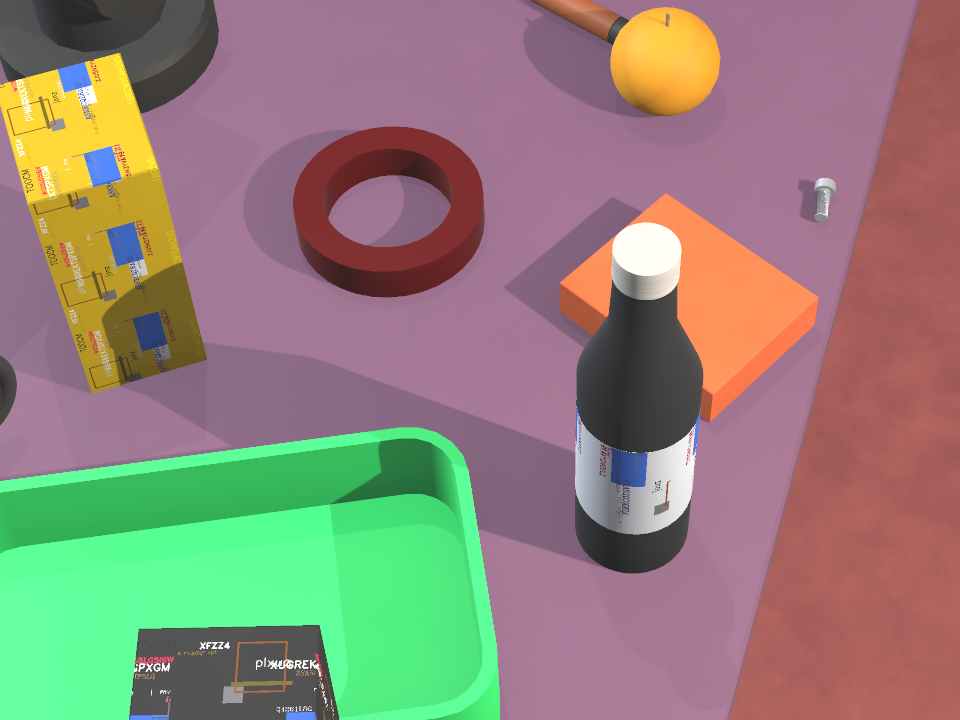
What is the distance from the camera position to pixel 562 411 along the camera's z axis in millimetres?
1077

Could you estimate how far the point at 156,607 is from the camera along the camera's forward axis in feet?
3.313

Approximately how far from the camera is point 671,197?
112.9 centimetres

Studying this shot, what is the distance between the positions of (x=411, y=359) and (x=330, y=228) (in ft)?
0.308

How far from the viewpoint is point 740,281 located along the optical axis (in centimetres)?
109.1

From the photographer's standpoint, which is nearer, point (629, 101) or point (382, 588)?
point (382, 588)

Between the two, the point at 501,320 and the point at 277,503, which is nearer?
the point at 277,503

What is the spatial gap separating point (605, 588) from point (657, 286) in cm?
22.5

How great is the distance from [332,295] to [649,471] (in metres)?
0.272

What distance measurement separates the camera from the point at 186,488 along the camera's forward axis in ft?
3.318

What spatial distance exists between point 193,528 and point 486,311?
21.2 cm

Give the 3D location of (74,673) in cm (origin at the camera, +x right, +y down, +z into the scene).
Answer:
(-20.6, 15.9, 98.9)

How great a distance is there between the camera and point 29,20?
1222 mm

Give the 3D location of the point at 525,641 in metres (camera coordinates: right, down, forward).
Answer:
(0.023, 0.144, 0.994)

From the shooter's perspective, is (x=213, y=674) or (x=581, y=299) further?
(x=581, y=299)

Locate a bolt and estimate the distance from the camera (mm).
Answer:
(823, 197), 1148 mm

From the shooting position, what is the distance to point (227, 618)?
100.5 centimetres

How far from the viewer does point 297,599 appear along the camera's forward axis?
1010 millimetres
